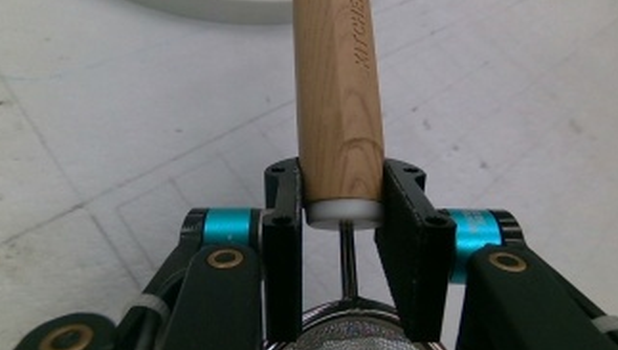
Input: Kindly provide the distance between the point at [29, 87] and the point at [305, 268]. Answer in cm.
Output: Approximately 11.3 centimetres.
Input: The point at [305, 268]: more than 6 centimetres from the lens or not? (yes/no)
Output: Yes
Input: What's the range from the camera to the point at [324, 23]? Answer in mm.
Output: That's 91 millimetres.
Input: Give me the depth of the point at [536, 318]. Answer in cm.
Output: Depth: 5.4 centimetres.
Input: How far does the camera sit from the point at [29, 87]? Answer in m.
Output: It's about 0.139 metres away.
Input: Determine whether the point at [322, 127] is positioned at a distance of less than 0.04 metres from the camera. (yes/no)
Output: No
